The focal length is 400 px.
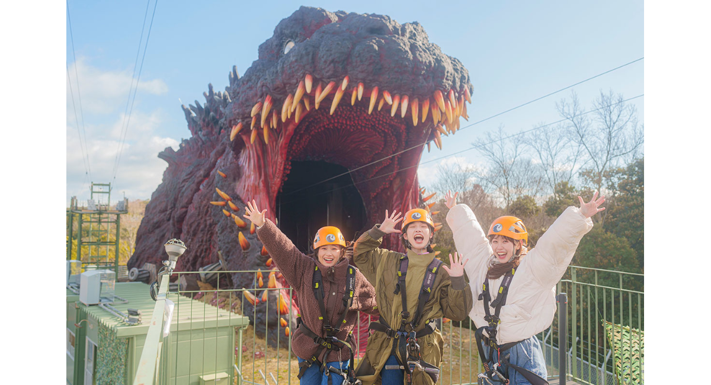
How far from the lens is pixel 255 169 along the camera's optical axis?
232 inches

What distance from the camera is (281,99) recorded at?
5438 mm

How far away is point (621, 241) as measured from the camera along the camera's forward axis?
366 inches

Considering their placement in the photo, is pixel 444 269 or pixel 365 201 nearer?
pixel 444 269

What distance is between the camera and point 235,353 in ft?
15.9

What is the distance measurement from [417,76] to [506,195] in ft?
38.1

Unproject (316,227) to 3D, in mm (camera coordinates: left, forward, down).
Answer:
(954, 9703, 840)

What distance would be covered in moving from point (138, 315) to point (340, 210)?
16.1 ft

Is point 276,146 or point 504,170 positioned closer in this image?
point 276,146

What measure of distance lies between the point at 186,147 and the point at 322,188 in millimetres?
3279

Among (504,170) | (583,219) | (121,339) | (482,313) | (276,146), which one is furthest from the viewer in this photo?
(504,170)

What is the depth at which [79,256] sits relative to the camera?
9750mm

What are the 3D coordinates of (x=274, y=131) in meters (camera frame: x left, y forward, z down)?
(1.20, 5.88, -0.89)

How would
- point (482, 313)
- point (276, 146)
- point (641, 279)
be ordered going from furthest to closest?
point (641, 279)
point (276, 146)
point (482, 313)

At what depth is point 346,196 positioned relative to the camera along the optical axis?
8.55 metres

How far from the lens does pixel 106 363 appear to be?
14.7 ft

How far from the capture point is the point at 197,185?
25.2 ft

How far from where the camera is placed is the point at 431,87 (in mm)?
5070

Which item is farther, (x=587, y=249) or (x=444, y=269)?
(x=587, y=249)

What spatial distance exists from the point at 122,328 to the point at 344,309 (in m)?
2.71

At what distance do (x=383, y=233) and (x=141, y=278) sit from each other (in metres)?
7.60

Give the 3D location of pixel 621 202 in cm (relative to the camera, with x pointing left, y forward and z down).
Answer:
(-711, 1069, 26)

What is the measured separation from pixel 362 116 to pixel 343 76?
4.13 ft
